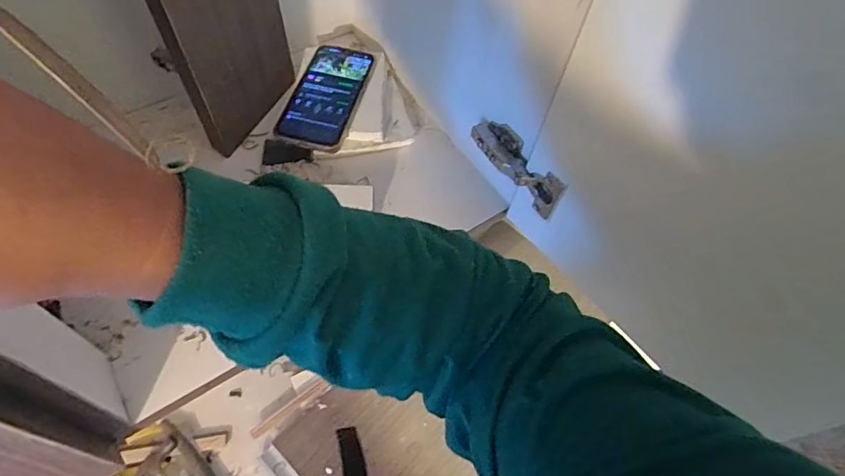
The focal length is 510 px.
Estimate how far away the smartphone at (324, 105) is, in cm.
63.4
